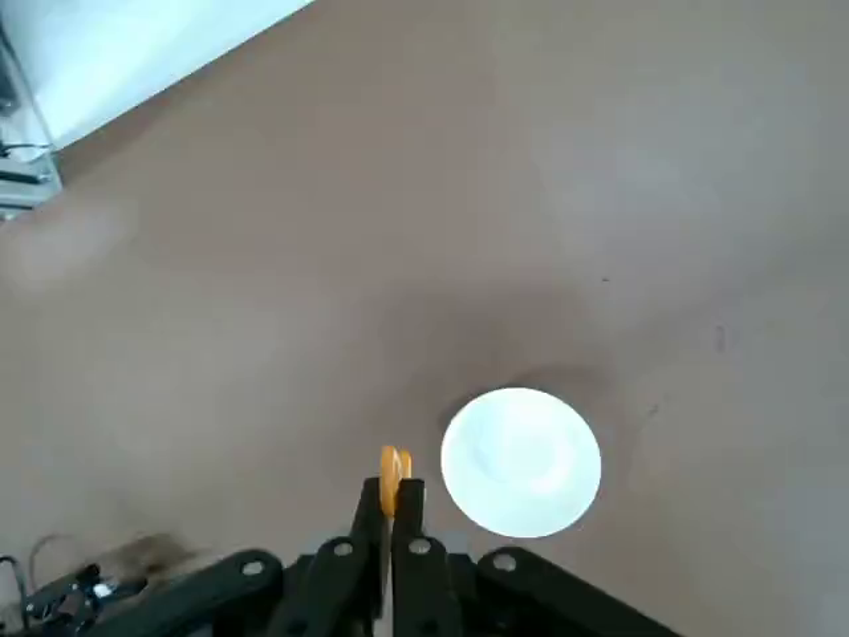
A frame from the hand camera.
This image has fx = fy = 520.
depth of the white bowl (cm): 42.6
the white bowl width, estimated (cm): 11.9
